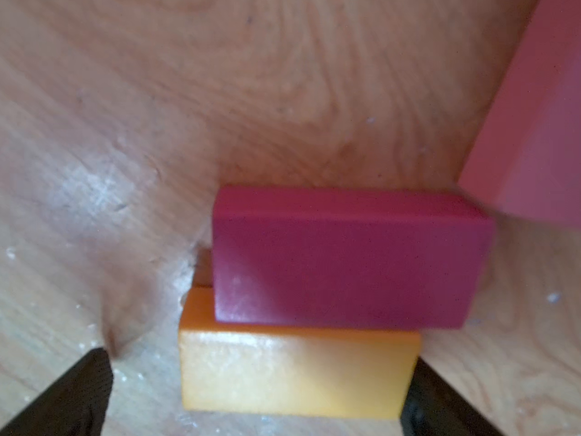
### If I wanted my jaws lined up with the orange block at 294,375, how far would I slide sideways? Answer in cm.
1.2 right

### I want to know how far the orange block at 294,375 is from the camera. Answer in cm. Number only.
8.0

